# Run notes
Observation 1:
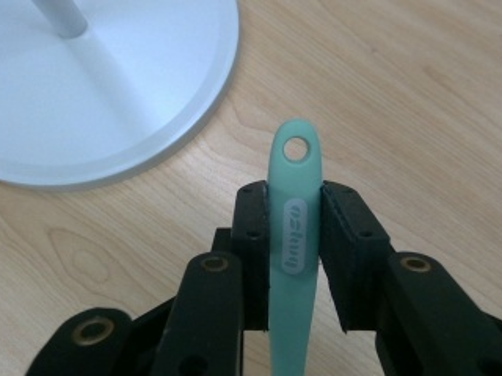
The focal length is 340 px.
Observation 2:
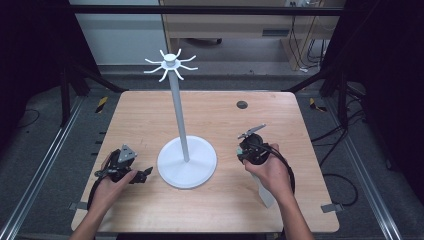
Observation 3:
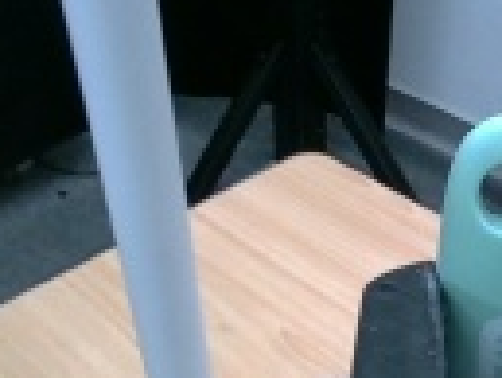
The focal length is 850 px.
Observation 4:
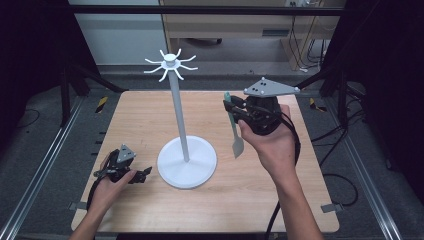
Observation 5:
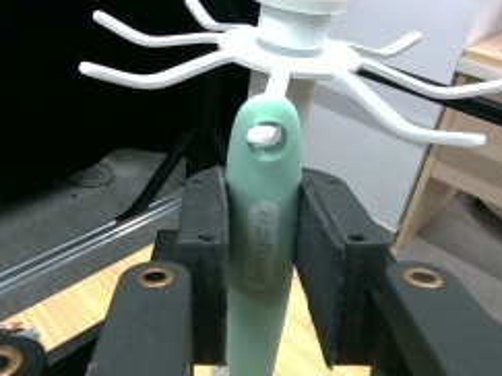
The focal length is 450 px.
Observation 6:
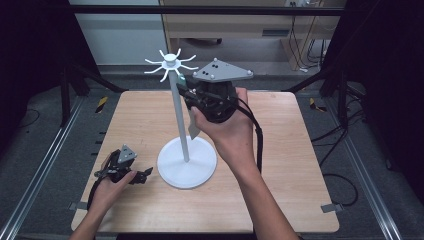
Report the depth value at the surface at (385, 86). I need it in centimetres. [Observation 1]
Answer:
roughly 21.3 cm
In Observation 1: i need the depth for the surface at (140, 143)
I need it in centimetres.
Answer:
roughly 19.7 cm
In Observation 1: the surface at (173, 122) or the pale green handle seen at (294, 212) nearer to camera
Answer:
the pale green handle seen at (294, 212)
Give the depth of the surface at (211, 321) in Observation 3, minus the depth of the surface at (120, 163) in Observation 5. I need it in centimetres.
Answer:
-136.9 cm
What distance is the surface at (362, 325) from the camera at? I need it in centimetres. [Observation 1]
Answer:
roughly 7.9 cm
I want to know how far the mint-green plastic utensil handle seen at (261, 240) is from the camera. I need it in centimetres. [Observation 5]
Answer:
roughly 11.1 cm
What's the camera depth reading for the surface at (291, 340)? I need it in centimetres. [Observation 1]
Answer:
roughly 12.5 cm
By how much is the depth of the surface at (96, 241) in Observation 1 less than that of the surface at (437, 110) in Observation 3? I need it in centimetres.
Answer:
170.8 cm
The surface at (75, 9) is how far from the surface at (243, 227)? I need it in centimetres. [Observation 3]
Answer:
roughly 49.3 cm
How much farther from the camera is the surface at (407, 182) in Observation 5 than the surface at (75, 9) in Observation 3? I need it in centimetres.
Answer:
135.5 cm
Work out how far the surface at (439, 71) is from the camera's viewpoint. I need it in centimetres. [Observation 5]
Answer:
roughly 135.0 cm
